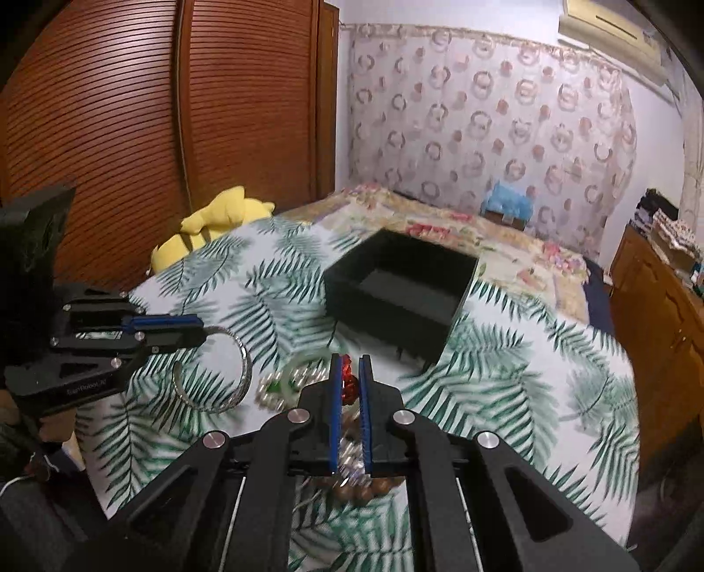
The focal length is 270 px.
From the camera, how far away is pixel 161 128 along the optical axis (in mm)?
617

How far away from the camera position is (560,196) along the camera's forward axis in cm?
139.6

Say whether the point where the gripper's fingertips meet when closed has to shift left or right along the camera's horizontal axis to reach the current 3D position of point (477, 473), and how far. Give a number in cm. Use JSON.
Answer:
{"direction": "right", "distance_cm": 3.4}

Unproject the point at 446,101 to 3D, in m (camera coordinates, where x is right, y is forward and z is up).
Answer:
(0.701, 1.506, 1.423)

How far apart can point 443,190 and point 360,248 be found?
6.347ft

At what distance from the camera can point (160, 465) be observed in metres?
0.147

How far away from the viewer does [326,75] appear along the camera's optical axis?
1.063 meters

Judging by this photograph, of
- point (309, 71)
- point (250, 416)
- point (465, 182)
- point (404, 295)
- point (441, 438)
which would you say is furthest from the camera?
point (465, 182)

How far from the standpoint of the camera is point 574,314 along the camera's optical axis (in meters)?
0.718

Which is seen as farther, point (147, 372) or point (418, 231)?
point (418, 231)

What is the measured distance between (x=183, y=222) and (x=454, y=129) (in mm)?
1875

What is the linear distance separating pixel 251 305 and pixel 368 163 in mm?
2185

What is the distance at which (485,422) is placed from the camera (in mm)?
190

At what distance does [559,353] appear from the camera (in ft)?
0.785

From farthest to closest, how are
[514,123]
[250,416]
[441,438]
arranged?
1. [514,123]
2. [250,416]
3. [441,438]

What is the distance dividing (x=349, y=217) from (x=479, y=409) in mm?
1089

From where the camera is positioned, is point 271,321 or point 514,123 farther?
point 514,123

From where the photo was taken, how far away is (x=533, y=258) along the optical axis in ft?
3.309

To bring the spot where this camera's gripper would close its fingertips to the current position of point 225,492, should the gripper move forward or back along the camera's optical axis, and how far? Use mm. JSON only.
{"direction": "back", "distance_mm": 75}

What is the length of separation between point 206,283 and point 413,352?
28.5 cm

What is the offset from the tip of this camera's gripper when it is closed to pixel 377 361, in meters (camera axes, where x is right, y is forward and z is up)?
(0.024, 0.117, -0.023)

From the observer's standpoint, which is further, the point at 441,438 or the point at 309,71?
the point at 309,71

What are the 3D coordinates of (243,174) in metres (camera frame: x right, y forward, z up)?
(-0.442, 0.978, 0.505)

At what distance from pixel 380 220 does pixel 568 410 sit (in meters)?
1.143

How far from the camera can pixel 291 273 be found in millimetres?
358

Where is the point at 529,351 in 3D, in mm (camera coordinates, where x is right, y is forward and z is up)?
(196, 247, -60)

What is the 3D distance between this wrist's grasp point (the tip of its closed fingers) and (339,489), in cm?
8.6
